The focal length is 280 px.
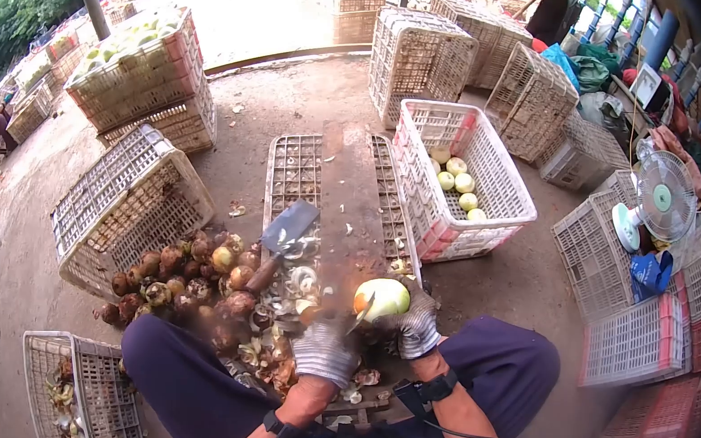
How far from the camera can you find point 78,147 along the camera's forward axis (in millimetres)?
1054

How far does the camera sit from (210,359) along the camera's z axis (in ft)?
1.25

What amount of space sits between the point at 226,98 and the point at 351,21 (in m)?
0.86

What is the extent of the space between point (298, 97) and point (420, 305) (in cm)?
121.3

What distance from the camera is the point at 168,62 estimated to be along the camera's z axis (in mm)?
672

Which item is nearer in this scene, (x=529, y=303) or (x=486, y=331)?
(x=486, y=331)

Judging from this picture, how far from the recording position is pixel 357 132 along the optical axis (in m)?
0.77

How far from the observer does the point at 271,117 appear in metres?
1.18

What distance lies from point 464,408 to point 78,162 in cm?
199.3

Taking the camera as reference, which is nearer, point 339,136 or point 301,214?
point 301,214

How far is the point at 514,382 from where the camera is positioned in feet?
1.12

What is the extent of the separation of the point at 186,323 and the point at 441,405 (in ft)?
2.37

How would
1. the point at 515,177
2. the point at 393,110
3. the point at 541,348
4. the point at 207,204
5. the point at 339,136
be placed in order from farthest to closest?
the point at 393,110 → the point at 207,204 → the point at 515,177 → the point at 339,136 → the point at 541,348

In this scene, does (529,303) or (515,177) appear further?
(529,303)

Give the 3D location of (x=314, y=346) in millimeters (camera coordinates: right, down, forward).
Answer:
(-45, 169, 337)

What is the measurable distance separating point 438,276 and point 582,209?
2.531 ft

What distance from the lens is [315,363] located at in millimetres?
326

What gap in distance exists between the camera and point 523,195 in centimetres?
78.1

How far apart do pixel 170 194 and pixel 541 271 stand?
1.59m

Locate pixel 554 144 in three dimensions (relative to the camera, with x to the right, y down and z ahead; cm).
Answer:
(109.1, -40.2, 113.4)

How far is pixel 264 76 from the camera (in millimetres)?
1330

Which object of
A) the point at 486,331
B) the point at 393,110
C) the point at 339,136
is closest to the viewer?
the point at 486,331

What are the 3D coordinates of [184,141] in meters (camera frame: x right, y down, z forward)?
(-0.704, -0.344, 0.999)
